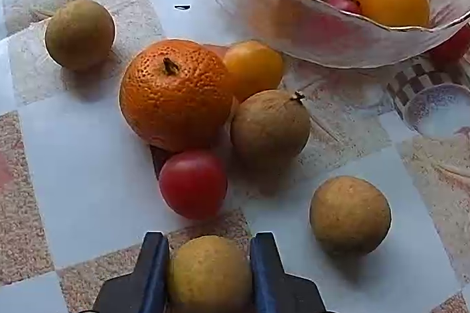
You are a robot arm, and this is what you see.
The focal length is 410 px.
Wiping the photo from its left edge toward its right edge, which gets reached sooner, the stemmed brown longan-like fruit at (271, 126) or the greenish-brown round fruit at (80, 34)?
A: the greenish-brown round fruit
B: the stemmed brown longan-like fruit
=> A
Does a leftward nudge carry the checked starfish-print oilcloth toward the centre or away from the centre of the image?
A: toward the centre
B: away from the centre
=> B
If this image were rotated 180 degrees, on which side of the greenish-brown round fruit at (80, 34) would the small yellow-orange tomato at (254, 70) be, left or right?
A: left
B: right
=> A
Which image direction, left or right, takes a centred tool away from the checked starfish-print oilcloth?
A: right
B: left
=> A
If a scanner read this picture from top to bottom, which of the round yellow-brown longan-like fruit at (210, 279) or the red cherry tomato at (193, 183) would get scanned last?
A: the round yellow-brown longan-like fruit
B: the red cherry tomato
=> A
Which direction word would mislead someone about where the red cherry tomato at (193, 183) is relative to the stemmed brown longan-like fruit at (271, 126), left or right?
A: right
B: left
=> A
